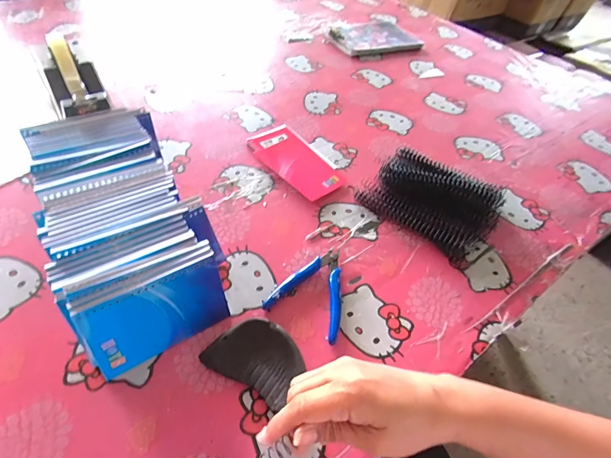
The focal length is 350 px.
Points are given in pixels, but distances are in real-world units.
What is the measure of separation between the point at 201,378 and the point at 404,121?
0.560 metres

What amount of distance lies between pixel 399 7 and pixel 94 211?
112.6cm

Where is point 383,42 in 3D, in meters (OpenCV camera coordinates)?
(0.187, -0.460, 0.887)

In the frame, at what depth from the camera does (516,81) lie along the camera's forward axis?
86.8cm

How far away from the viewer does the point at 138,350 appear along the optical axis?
1.054 feet

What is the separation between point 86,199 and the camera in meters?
0.351

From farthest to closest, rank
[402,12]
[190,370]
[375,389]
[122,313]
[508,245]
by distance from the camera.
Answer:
[402,12] → [508,245] → [190,370] → [122,313] → [375,389]

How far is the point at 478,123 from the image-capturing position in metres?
0.692

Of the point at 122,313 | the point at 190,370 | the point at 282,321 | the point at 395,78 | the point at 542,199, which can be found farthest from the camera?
the point at 395,78

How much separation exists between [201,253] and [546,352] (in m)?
1.515

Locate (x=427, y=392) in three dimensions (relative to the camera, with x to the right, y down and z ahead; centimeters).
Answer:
(8.3, 11.3, 25.2)

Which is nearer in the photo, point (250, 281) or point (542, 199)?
point (250, 281)

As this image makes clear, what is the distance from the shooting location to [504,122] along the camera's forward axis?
0.720 m

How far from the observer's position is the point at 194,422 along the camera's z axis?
30.7 centimetres

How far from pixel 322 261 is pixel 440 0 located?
1904 millimetres

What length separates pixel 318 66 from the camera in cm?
77.8

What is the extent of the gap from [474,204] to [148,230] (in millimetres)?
421

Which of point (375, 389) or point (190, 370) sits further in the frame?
point (190, 370)

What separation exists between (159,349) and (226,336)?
0.223 ft

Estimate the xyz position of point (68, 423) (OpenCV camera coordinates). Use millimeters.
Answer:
(-207, 170, 285)

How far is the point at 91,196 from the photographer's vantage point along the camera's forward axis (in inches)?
13.99

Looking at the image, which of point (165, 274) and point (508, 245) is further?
point (508, 245)

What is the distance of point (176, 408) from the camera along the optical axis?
309 millimetres
